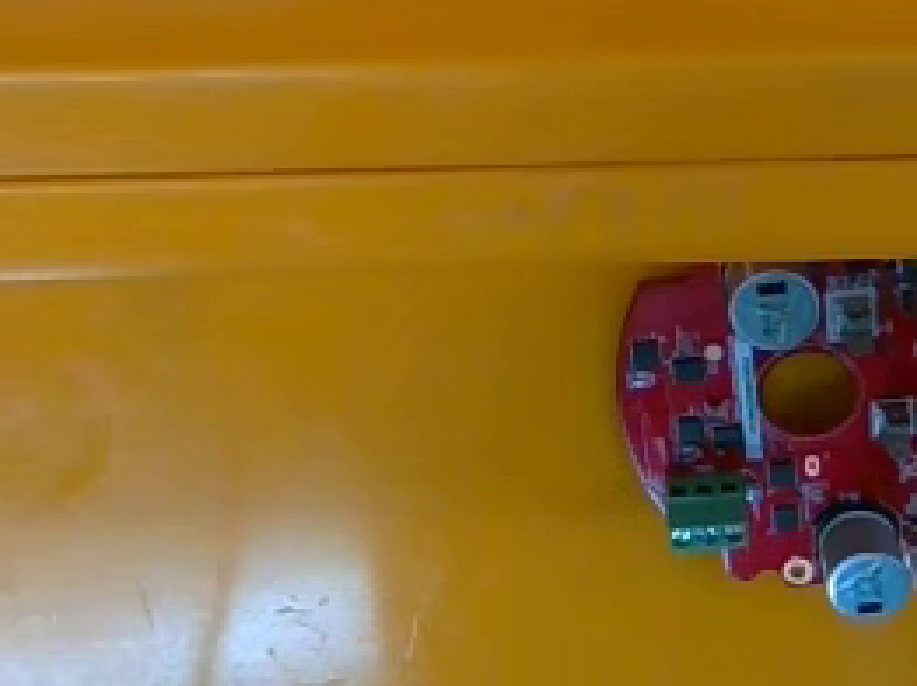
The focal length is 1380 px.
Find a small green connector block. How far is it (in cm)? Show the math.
Location: (691, 512)
Edge pixels: (666, 512), (743, 512)
Apparent size = 743 - 666 = 77 px
Physical size ≈ 1.5 cm
Depth = focal length × physical size / apparent size = 1380 × 1.5 / 77 = 26.9 cm
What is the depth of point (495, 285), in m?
0.263
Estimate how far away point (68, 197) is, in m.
0.185
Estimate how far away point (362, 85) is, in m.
0.183
